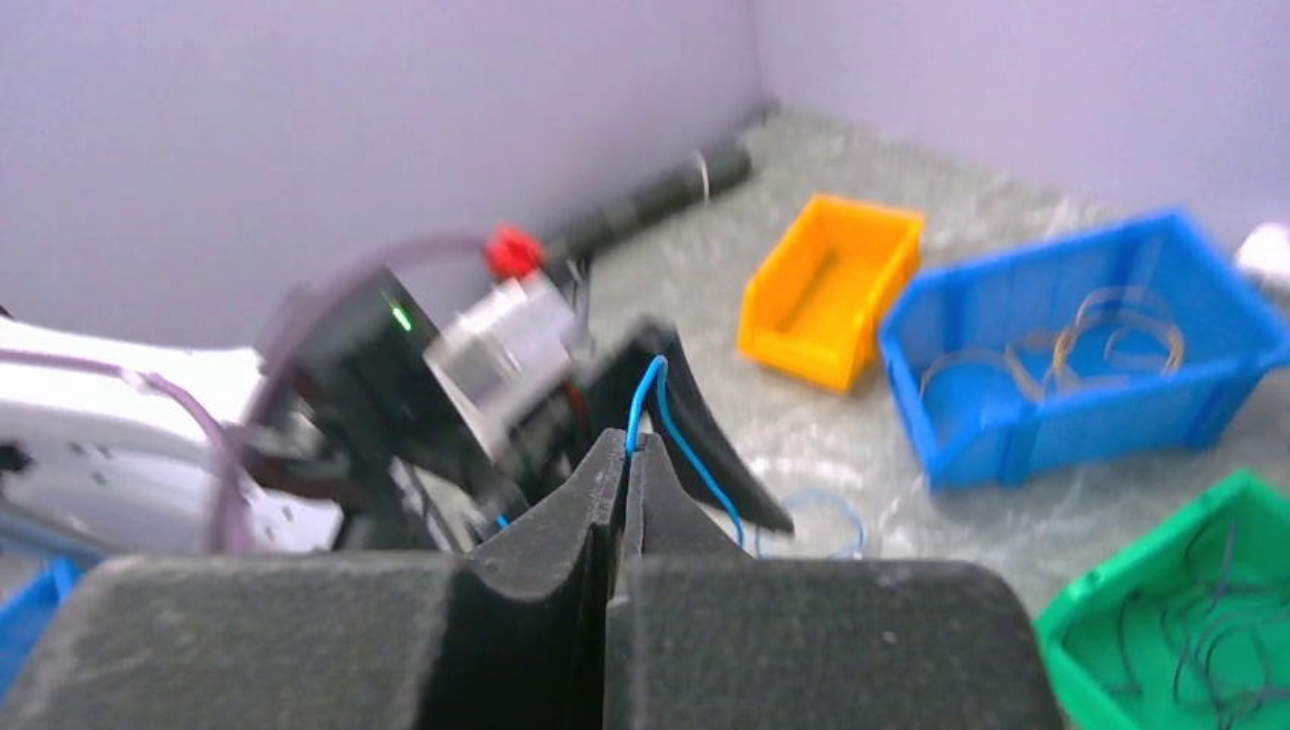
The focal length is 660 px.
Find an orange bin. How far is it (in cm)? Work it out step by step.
Pixel: (840, 266)
Edges: (787, 372), (866, 204)
Apparent span = sqrt((866 - 787)^2 + (372 - 204)^2) = 186 px
Actual span: about 18.7 cm
Distance from the camera = focal length * actual span / apparent span = 660 * 18.7 / 186 = 66.4 cm
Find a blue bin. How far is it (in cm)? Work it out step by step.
Pixel: (992, 434)
Edges: (1058, 239), (1113, 456)
Apparent span = sqrt((1113 - 1058)^2 + (456 - 239)^2) = 224 px
Actual span: about 17.4 cm
Distance from the camera = focal length * actual span / apparent span = 660 * 17.4 / 224 = 51.3 cm
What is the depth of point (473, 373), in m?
0.25
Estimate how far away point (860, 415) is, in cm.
60.9
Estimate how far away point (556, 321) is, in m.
0.24
